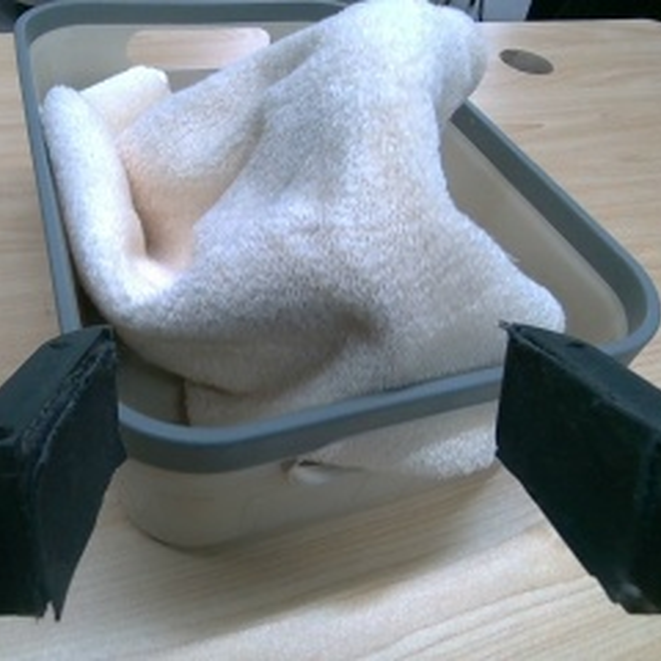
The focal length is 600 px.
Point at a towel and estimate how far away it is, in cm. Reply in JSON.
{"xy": [298, 207], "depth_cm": 15.2}
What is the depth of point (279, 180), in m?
0.18
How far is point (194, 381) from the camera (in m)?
0.19
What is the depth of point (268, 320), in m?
0.16
